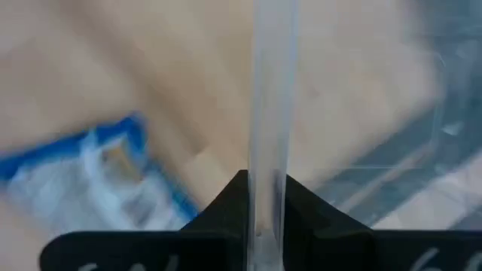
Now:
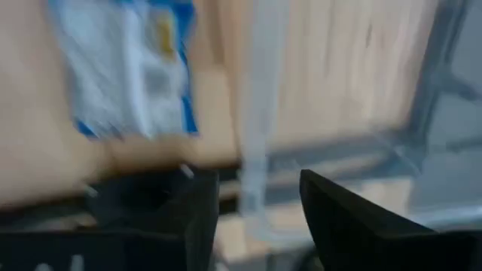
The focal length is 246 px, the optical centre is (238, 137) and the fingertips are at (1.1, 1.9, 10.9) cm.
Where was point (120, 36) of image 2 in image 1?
[85, 189]
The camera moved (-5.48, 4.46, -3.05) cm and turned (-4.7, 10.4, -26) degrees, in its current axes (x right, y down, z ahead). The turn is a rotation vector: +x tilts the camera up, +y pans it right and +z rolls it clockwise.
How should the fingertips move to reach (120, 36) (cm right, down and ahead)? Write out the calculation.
In image 1: (85, 189)
Lens distortion: small
Without the rotation = (85, 189) rotated by (4.7, -10.4, 26) degrees = (12, 82)
Shift in x = 12 - 120 = -108 px
Pixels from centre = 12 - 238 = -226 px
Depth = (focal length * move right - pixels from centre * move ahead) / shift = (246 * (-5.48) - (-226) * (-3.05)) / (-108) = (-1348.08 - 689.3) / (-108) = -2037.38 / (-108) = 18.9 cm
Right of the camera = (x - centre x) * depth / focal length = (120 - 238) * 18.9 / 246 = -9.1 cm
Down from the camera = (y - centre y) * depth / focal length = (36 - 137) * 18.9 / 246 = -7.8 cm
Offset = (right, down, depth) - fingertips = (-9.1, -7.8, 18.9) - (1.1, 1.9, 10.9) = (-10.2, -9.7, 8.0) cm
Between the fingers? no
